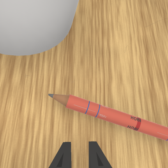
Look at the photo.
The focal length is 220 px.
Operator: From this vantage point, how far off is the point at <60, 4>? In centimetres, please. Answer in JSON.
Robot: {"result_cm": 12.5}
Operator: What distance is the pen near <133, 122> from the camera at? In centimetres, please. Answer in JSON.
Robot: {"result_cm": 13.8}
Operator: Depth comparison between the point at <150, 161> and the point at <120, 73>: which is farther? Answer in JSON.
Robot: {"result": "point at <120, 73>"}
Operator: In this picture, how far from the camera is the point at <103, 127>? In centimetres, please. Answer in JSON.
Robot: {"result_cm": 14.1}
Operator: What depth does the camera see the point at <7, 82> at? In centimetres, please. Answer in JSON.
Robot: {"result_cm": 13.8}
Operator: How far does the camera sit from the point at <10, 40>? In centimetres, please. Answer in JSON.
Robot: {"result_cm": 13.5}
